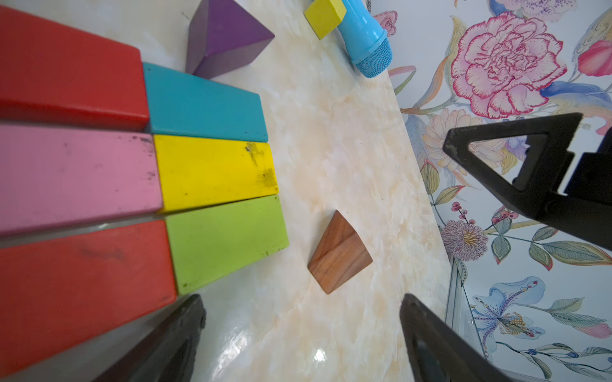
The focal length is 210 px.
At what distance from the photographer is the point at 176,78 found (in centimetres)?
9.7

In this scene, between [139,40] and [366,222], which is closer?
[139,40]

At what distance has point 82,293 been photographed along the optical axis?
6.4 cm

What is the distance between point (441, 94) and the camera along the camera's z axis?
0.410 metres

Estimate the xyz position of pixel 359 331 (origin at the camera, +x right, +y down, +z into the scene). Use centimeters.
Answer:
(4.7, 11.4, 17.9)

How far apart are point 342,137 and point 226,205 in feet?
0.515

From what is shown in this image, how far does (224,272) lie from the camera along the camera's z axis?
0.095 meters

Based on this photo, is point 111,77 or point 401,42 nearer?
point 111,77

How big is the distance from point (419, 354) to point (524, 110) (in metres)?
0.454

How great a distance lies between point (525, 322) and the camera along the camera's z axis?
0.439 m

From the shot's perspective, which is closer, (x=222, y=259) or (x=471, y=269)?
(x=222, y=259)

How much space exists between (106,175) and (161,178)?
0.016 meters

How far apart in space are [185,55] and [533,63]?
48.6 centimetres

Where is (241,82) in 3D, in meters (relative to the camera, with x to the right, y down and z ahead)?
(-0.041, -0.065, 0.144)

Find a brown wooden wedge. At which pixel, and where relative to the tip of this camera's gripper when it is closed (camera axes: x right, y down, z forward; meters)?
(339, 253), offset (0.026, -0.005, 0.058)

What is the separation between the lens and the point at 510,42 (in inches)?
13.40

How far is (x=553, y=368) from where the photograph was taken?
0.433 m

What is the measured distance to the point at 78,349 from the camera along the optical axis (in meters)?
0.071
